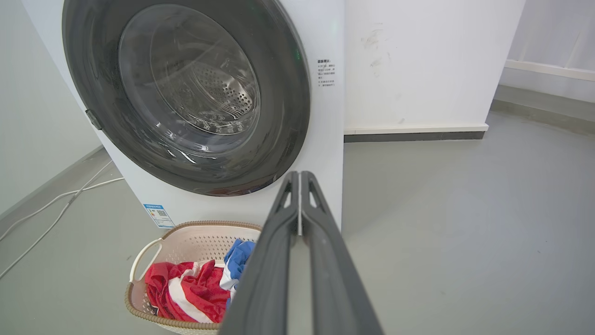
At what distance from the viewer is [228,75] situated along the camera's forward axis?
0.471 m

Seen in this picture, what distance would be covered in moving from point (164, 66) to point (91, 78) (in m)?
0.143

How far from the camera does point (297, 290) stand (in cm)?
57.9

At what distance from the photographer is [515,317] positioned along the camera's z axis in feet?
1.591

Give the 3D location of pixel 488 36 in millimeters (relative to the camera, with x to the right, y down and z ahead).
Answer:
(722, -479, 819)

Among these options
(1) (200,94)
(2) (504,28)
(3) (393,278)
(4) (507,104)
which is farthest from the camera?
(4) (507,104)

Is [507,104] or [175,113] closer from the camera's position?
[175,113]

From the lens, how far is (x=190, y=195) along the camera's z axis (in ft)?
2.125

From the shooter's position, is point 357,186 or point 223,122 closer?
point 223,122

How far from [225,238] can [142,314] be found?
23.8cm

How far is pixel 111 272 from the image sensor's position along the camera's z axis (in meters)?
0.694

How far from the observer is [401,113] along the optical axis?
1032 mm

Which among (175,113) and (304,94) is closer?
(304,94)

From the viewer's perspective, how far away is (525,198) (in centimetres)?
74.3

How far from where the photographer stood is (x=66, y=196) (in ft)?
3.490

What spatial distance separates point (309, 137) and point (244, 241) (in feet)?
1.115

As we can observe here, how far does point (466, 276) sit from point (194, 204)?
0.760 meters

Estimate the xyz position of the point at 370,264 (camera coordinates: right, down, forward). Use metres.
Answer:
(0.211, 0.274, 0.633)

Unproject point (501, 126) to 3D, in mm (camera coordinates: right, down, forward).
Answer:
(1024, -195, 1101)

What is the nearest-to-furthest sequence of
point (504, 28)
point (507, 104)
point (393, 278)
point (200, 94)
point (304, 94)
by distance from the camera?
point (304, 94), point (200, 94), point (393, 278), point (504, 28), point (507, 104)

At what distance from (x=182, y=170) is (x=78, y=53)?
0.295m

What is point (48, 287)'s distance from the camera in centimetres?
67.2

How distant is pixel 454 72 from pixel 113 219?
4.846 feet
